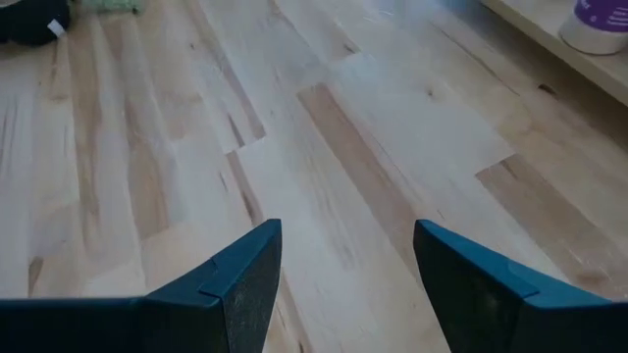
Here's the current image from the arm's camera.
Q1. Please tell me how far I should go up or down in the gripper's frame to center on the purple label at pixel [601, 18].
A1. Shift 3.3 inches up.

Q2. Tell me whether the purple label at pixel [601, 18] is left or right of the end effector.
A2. That's right.

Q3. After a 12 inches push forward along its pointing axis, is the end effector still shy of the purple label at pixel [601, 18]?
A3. nope

